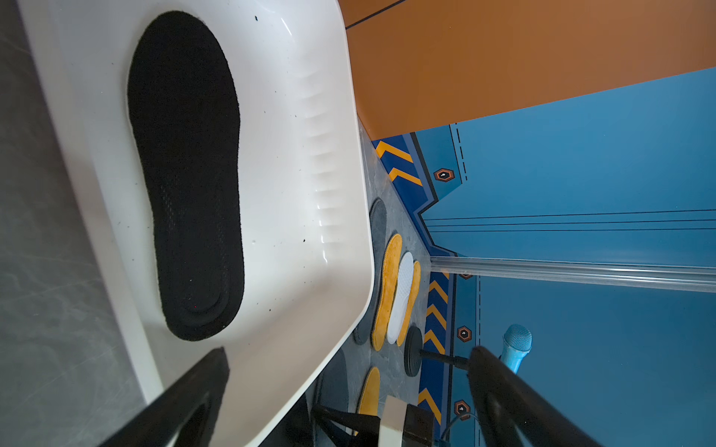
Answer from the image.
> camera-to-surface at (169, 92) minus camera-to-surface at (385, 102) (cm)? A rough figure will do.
-27 centimeters, approximately.
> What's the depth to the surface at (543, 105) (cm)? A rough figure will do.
That's 39 centimeters.
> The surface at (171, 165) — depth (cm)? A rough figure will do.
18 centimeters.
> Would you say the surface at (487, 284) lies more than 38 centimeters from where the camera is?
yes
